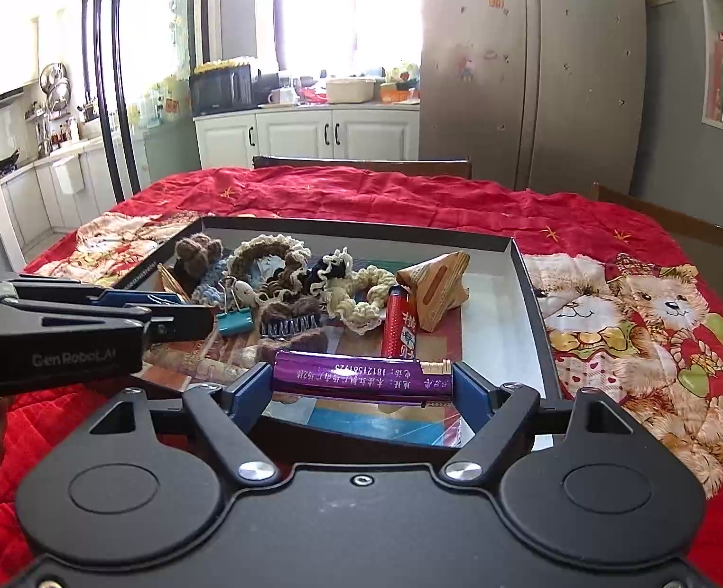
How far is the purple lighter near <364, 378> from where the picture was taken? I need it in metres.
Roughly 0.134 metres.
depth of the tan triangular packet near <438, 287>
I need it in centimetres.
The tan triangular packet near <438, 287> sits about 24.0 centimetres away.
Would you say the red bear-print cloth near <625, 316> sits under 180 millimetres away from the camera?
No
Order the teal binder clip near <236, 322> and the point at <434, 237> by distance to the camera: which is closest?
The teal binder clip near <236, 322>.
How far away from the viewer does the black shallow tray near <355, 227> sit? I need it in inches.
The depth is 12.7 inches.
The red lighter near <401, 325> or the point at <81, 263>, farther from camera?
the point at <81, 263>
